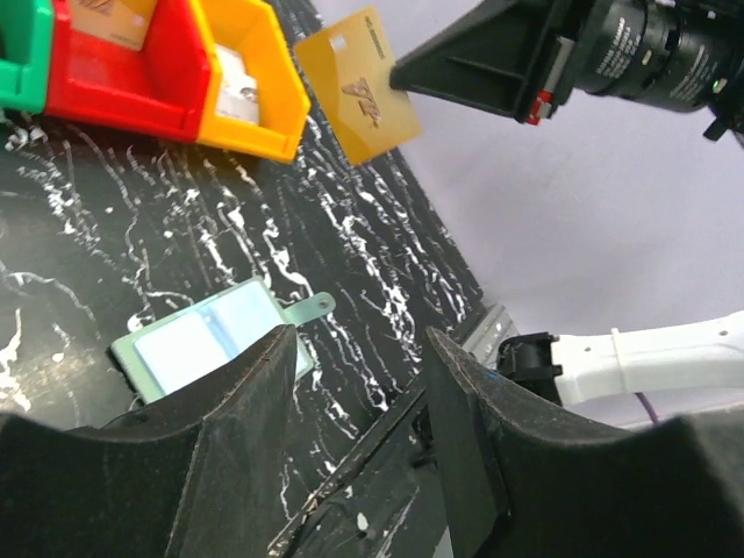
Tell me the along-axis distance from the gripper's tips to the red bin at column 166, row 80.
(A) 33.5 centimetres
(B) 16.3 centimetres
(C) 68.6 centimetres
(A)
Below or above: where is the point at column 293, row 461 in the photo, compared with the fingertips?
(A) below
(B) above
(A)
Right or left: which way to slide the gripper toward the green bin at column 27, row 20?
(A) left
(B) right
(A)
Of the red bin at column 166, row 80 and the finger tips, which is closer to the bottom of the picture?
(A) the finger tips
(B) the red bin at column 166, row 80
(A)
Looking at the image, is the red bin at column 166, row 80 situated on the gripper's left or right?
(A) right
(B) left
(B)
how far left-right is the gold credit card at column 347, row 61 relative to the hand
left by 0.9 centimetres
